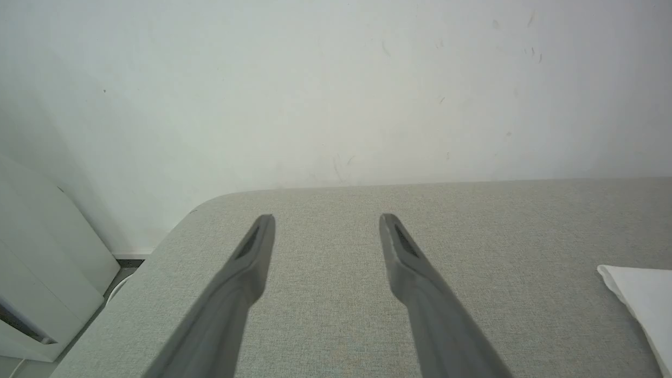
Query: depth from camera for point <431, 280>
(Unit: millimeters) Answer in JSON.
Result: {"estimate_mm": 70}
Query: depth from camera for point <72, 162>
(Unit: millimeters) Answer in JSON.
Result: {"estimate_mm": 728}
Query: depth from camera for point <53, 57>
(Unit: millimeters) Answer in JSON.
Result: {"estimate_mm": 567}
